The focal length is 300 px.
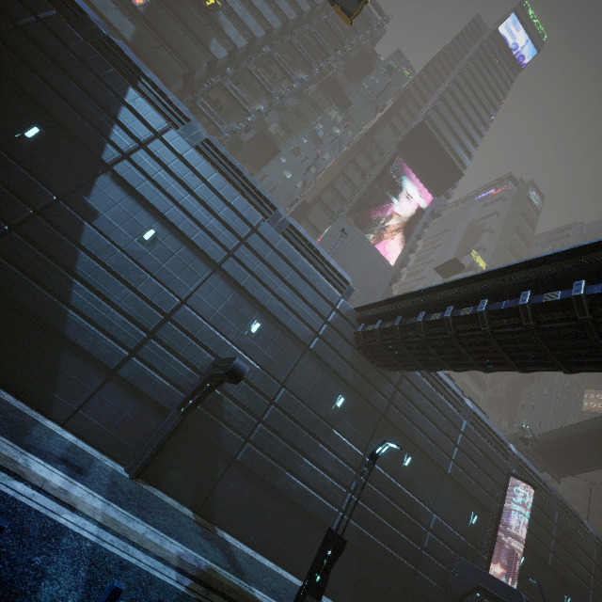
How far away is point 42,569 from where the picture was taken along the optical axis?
14.6ft

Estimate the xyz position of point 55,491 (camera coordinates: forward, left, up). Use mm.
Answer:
(6527, 5314, -4131)

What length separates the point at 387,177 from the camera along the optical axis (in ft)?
206

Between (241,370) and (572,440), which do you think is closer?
(241,370)

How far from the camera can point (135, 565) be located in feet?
19.9

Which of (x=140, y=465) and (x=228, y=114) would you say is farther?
(x=228, y=114)

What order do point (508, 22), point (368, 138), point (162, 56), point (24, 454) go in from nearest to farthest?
point (24, 454) < point (162, 56) < point (368, 138) < point (508, 22)

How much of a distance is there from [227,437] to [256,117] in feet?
95.5

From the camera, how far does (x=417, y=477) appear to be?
56.9 ft

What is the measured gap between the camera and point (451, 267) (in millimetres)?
36656

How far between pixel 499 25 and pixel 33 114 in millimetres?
75707

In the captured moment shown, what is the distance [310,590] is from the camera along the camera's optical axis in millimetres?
8508

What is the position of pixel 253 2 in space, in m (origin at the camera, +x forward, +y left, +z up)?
(31.00, 4.89, 30.76)

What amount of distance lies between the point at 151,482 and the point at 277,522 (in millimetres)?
5687

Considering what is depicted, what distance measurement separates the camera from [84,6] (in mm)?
14195

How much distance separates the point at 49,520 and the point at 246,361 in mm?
8582

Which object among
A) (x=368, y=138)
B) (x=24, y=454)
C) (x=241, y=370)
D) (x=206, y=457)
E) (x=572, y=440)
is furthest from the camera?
(x=368, y=138)

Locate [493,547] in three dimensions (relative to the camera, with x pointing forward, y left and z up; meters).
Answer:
(18.20, -11.63, -14.93)

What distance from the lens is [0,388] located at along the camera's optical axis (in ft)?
32.6

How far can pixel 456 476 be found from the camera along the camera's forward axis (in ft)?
60.7

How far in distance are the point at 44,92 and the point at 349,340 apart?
681 inches

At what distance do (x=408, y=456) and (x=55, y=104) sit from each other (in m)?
23.7

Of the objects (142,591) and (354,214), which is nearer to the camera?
(142,591)
